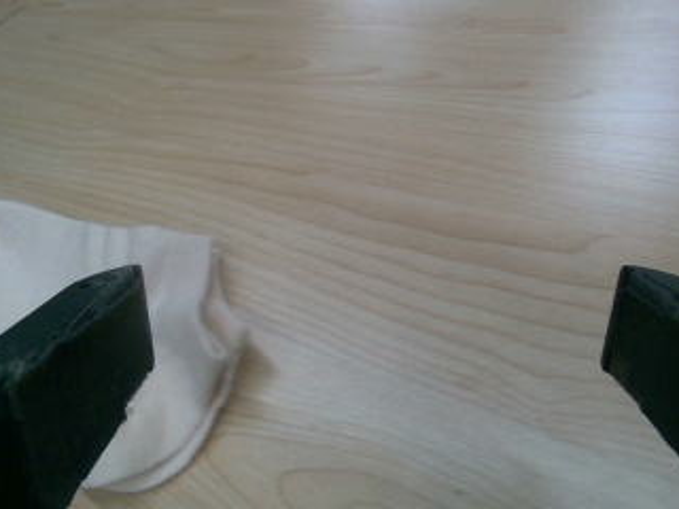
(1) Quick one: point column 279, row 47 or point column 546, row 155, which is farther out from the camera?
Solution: Point column 279, row 47
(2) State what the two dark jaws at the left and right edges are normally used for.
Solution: Gripping and holding objects.
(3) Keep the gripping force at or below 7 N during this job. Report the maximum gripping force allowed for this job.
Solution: The maximum gripping force is 7 N.
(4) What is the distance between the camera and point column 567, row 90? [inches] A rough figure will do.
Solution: 9 inches
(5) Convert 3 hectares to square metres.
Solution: 30,000 square metres
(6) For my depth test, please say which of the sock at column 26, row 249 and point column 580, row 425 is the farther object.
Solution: The sock at column 26, row 249
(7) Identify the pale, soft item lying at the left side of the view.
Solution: It is a pale pinkish folded piece of fabric that looks like a sock.
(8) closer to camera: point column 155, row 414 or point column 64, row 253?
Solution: Point column 155, row 414
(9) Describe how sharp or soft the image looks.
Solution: The image is somewhat soft and low in detail.
